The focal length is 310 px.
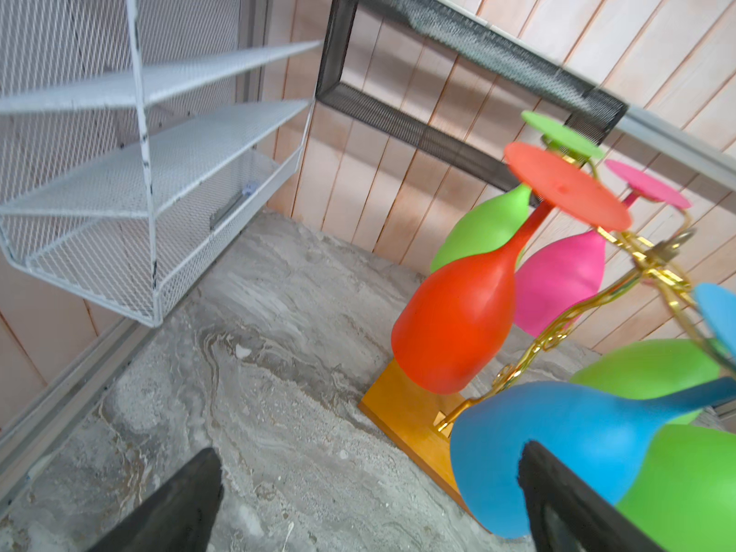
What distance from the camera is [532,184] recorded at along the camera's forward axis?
0.155m

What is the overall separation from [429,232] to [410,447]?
38.6 centimetres

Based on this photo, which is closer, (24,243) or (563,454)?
(563,454)

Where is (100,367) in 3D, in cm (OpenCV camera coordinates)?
(-30.9, 9.9, 35.5)

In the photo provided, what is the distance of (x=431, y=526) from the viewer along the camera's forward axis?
1.142 ft

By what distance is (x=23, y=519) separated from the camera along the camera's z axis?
250mm

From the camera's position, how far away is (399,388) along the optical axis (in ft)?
1.417

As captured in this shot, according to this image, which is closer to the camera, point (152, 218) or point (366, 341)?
point (152, 218)

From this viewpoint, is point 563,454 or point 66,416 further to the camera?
point 66,416

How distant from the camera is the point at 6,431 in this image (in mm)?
308

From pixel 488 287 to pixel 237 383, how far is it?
0.322 meters

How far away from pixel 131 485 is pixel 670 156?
2.681 feet

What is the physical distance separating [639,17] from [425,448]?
59.2cm

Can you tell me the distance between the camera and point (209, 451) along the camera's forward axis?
0.294 feet

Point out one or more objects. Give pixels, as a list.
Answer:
- blue glass (557, 439)

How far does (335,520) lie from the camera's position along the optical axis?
0.322 m

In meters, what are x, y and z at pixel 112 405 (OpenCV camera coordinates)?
(-0.270, 0.129, 0.325)

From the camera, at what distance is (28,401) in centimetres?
33.3
